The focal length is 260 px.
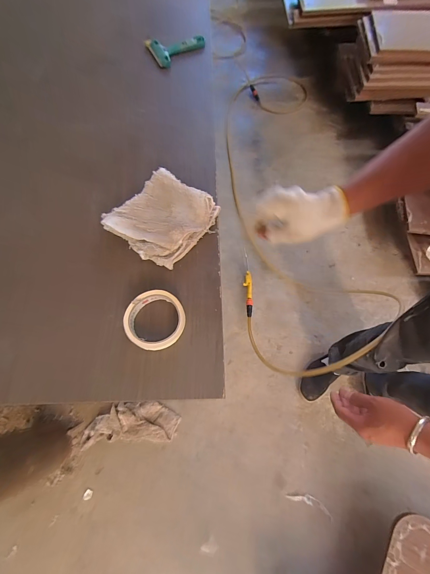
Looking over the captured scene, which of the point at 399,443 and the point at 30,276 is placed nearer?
the point at 399,443

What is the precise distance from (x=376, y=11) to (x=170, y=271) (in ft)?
5.079

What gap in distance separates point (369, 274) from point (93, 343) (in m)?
1.143

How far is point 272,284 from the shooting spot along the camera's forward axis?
1.140 meters

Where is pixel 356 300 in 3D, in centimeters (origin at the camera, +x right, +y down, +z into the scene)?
(59.7, 5.8, 111.3)

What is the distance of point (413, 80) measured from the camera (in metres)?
1.089

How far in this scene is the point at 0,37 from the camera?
0.821 m

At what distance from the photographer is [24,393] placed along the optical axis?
373mm

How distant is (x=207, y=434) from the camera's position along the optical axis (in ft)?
3.128

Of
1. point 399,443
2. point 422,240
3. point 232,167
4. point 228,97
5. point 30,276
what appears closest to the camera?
point 399,443

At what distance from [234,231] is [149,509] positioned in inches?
43.04

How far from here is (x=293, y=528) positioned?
0.845 m

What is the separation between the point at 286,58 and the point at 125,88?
1.528 meters

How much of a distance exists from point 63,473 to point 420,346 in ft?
3.756

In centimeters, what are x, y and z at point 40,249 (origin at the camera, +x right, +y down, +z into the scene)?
(-32.4, -7.0, 48.5)

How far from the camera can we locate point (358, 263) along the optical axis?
3.837 ft

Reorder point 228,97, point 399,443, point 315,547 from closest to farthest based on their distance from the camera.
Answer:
point 399,443 < point 315,547 < point 228,97

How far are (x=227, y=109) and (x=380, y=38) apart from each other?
0.715 m

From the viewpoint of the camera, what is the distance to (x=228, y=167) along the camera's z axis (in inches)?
52.50

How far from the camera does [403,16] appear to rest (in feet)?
3.630

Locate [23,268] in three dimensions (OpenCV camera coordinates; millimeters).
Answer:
(-355, -33, 482)

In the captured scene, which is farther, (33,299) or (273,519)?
(273,519)

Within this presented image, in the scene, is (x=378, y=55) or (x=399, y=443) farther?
(x=378, y=55)
